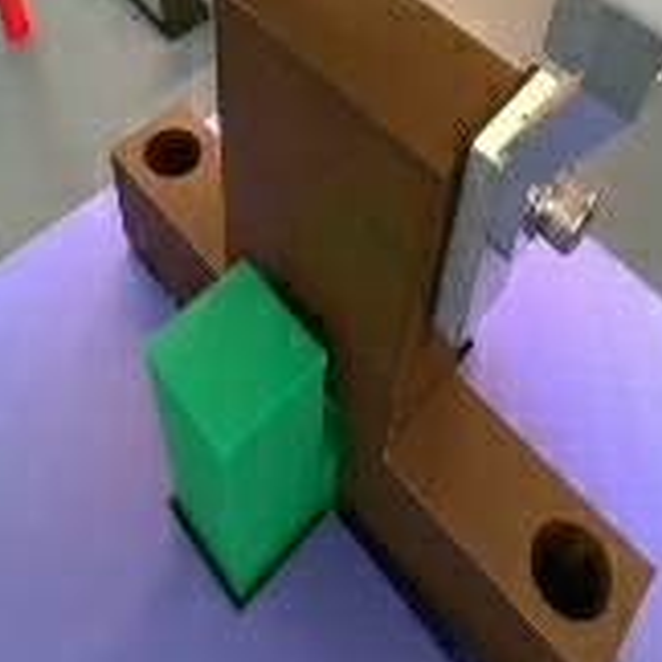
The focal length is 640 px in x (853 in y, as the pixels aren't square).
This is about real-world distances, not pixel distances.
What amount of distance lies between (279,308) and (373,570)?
0.211 feet

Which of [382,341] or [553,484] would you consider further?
[553,484]

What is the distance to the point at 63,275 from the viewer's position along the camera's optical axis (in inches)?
8.79

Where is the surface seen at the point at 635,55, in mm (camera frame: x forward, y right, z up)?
(90, 43, 29)

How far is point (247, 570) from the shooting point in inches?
6.53

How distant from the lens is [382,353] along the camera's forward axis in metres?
0.150

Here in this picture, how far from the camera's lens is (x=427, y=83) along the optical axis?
12.6cm

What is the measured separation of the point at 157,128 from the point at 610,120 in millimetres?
168

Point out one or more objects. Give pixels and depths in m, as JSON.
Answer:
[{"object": "purple board", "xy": [46, 492], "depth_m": 0.185}]

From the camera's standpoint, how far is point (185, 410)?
0.137 m

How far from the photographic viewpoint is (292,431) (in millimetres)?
148

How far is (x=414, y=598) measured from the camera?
0.183 m

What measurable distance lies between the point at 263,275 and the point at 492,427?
0.071m

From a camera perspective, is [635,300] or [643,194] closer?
[635,300]

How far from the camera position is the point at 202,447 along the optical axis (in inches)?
5.43

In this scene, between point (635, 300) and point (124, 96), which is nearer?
point (635, 300)

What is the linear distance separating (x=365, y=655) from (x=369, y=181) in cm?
9.6

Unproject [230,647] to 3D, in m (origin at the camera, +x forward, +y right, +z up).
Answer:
(0.167, -0.026, -0.062)
